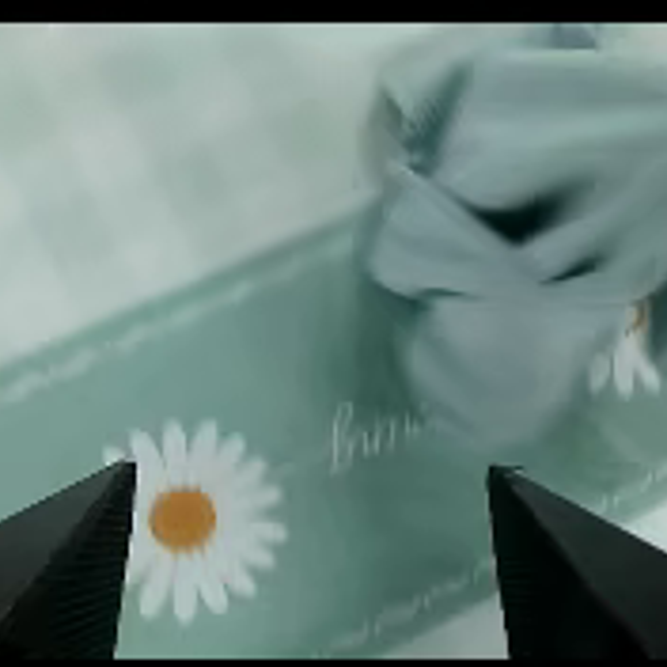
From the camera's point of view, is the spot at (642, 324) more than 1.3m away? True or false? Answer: false
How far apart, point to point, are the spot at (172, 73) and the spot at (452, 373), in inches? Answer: 10in
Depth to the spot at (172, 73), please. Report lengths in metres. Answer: 0.56m
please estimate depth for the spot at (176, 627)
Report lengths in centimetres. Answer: 52cm
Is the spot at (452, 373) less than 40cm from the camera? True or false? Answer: false
